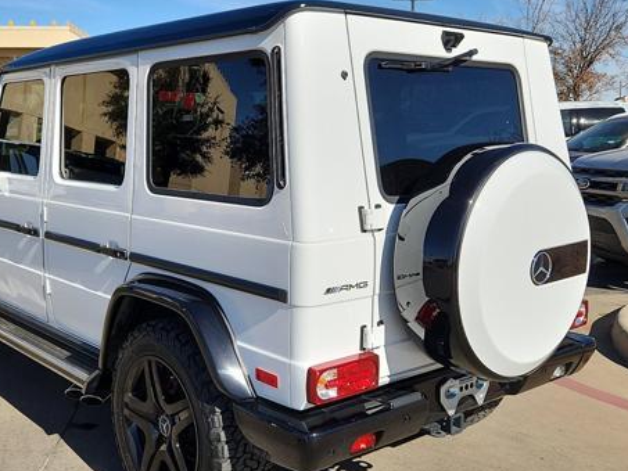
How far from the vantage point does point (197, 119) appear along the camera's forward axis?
278 cm

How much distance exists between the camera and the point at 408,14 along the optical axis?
2715mm

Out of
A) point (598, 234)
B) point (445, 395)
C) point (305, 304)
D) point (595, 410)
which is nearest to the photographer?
point (305, 304)

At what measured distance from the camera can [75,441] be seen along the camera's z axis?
12.1ft

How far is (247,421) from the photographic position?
2436 mm

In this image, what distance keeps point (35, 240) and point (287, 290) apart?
76.8 inches

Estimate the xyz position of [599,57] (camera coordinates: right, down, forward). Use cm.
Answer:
(984, -616, 2493)

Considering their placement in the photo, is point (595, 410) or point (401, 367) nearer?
point (401, 367)

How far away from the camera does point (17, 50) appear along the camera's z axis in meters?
28.3

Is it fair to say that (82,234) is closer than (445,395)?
No

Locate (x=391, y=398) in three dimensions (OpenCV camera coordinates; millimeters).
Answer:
(284, 601, 2611)

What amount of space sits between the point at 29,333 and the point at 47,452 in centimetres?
65

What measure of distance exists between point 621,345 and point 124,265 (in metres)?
3.75

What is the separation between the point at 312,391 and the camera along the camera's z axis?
2385 millimetres

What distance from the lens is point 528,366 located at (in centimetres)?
275

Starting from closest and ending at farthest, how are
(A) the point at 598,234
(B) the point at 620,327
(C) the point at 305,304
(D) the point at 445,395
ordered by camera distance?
(C) the point at 305,304 < (D) the point at 445,395 < (B) the point at 620,327 < (A) the point at 598,234

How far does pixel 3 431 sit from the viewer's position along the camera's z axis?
12.4 ft

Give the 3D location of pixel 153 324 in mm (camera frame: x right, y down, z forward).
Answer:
(-666, 370, 2860)

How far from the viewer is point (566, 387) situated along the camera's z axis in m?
4.67

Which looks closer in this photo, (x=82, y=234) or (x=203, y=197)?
(x=203, y=197)

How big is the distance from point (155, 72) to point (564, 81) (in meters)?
25.9

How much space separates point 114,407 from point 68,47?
71.2 inches

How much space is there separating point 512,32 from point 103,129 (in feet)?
6.38
